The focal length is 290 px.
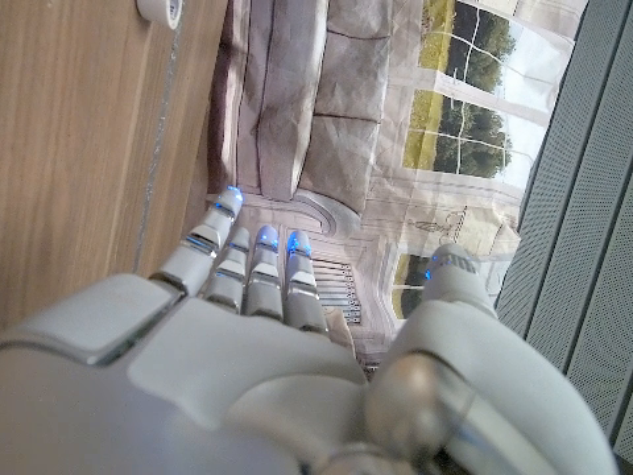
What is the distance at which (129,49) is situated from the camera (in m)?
0.241

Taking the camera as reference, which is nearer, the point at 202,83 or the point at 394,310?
the point at 202,83

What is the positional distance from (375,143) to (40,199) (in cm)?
60.6

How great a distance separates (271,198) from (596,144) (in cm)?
154.4

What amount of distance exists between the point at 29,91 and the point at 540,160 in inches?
70.78

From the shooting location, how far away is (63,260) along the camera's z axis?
205 millimetres

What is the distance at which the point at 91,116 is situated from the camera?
0.205m

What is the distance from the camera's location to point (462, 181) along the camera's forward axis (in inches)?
27.19

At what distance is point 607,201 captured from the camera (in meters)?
1.304

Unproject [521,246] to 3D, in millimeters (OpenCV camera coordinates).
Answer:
(973, 41, 1478)

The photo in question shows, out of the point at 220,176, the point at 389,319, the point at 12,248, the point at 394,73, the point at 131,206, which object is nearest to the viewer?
the point at 12,248

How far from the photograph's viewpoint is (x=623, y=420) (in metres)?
1.080

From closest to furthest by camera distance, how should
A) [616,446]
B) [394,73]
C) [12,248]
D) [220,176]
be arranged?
[12,248] → [220,176] → [394,73] → [616,446]

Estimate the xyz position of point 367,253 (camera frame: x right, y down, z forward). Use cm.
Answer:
(12.2, 3.9, 73.2)

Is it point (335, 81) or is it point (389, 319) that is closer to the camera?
point (335, 81)

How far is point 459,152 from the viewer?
68.9 centimetres

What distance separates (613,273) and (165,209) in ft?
5.236

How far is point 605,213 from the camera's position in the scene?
129.6 cm

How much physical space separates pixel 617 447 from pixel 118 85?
1655 millimetres

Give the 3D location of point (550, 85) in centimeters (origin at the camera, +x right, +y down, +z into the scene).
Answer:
(59.0, -35.6, 80.4)

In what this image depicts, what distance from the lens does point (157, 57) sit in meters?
0.300

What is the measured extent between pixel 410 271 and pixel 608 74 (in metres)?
1.430

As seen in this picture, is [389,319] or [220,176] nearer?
[220,176]
